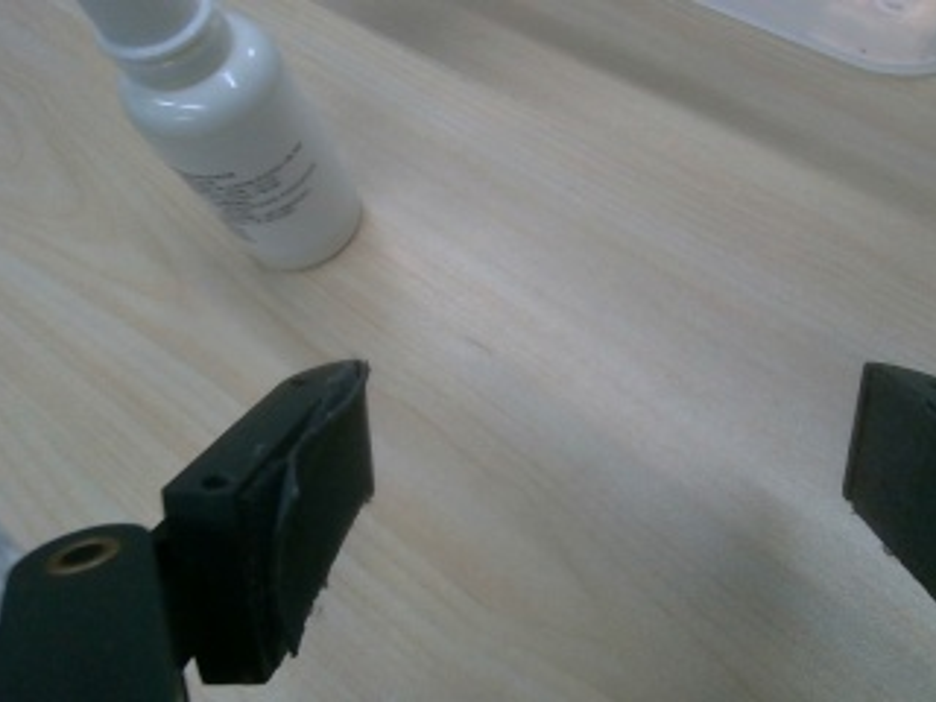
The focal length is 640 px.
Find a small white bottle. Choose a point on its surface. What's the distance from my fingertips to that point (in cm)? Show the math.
Where the fingertips would meet: pixel (599, 387), depth ≈ 11.2 cm
Small white bottle: pixel (241, 144), depth ≈ 12.1 cm
Forward = object depth - fingertip depth = 12.1 - 11.2 = 0.9 cm
Right of the fingertips ≈ -6.8 cm
Down from the fingertips ≈ -4.6 cm
Distance = √(forward² + right² + down²) = √(0.9² + (-6.8)² + (-4.6)²) = 8.3 cm
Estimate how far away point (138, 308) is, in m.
0.16
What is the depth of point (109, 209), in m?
0.17
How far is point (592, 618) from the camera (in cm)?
12.1
